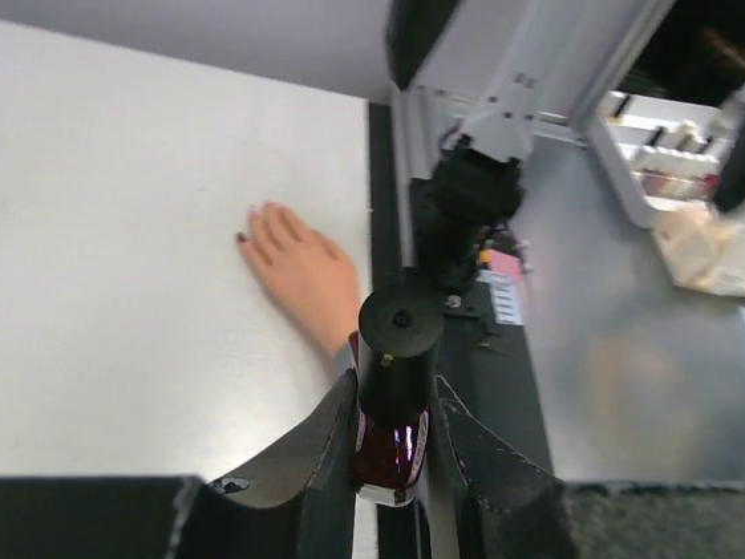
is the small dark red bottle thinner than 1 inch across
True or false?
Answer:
true
